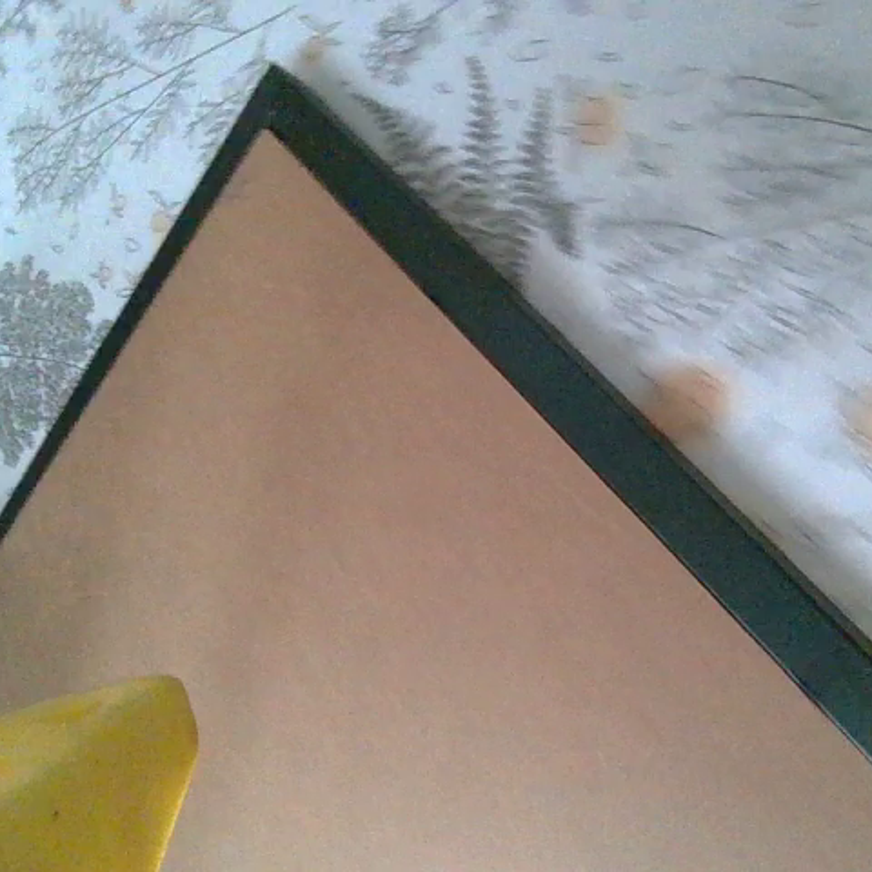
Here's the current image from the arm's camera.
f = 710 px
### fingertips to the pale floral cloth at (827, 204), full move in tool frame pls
0.068 m right, 0.051 m up, 0.099 m forward

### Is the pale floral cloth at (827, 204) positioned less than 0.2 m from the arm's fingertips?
Yes

